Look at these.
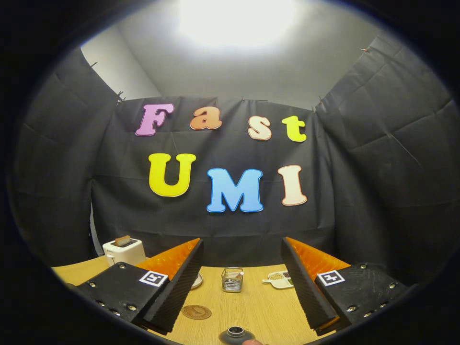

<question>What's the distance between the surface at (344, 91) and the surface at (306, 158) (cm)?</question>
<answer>68.3 centimetres</answer>
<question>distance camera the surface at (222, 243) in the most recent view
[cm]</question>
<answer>85.6 centimetres</answer>
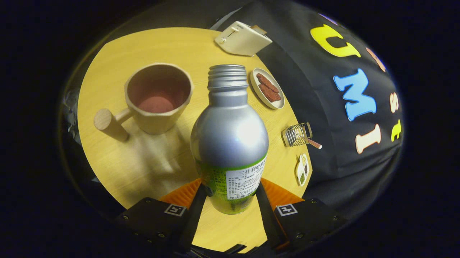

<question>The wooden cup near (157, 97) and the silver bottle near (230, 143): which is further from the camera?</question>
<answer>the wooden cup</answer>
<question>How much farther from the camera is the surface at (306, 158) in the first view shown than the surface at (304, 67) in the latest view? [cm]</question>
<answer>46.8 centimetres</answer>
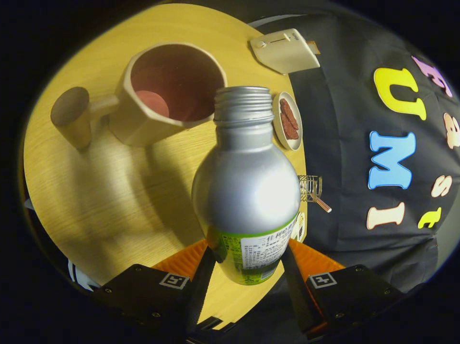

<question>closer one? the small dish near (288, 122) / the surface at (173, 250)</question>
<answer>the surface at (173, 250)</answer>
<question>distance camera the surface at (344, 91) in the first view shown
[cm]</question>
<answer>75.9 centimetres</answer>
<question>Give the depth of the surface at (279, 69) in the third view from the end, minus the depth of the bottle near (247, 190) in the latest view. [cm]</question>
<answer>167.9 centimetres</answer>
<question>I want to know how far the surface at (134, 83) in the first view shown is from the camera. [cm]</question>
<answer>177.7 centimetres</answer>
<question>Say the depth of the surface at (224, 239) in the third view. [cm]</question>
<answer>8.2 centimetres</answer>
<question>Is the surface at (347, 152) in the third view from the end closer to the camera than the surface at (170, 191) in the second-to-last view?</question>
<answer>nope</answer>
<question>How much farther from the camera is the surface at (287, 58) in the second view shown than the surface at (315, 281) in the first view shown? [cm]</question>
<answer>49.5 centimetres</answer>
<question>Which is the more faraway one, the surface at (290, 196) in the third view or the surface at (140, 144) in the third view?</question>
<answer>the surface at (140, 144) in the third view</answer>
